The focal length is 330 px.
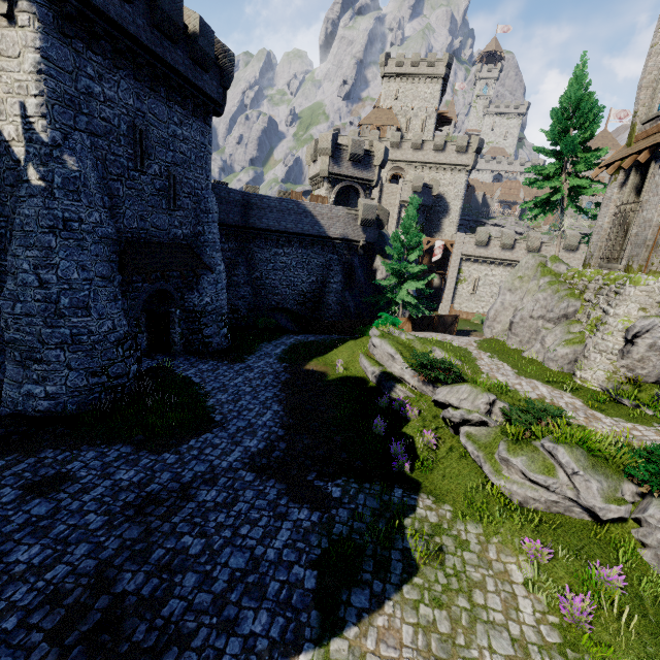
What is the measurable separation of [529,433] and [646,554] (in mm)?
3664

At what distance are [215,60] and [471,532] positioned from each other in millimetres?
23951

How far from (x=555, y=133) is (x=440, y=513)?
83.2 feet

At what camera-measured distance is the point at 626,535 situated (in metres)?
8.05

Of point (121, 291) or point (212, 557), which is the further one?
point (121, 291)

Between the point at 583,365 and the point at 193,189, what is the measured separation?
21817 mm

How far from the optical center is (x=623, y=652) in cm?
625

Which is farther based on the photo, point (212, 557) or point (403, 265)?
point (403, 265)

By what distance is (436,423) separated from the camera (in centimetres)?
1345

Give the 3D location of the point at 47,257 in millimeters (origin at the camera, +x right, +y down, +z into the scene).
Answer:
(-10009, -2580, 11711)

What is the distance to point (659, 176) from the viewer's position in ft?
47.5

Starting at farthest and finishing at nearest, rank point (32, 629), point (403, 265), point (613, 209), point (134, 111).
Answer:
point (403, 265), point (613, 209), point (134, 111), point (32, 629)

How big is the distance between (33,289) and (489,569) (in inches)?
649

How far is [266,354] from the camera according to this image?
21516 mm

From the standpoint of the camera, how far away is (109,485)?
31.4ft

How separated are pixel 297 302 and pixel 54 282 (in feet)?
63.9

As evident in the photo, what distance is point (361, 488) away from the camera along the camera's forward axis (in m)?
10.1

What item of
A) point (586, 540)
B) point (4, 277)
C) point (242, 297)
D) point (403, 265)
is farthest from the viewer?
point (242, 297)

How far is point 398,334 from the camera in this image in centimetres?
1916

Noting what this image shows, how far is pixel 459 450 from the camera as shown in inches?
465

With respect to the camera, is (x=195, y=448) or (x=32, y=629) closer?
(x=32, y=629)

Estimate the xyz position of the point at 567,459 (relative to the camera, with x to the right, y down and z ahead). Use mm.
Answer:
(6246, 3401, 8672)

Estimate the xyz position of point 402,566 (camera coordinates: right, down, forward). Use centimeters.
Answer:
(170, 553, 771)
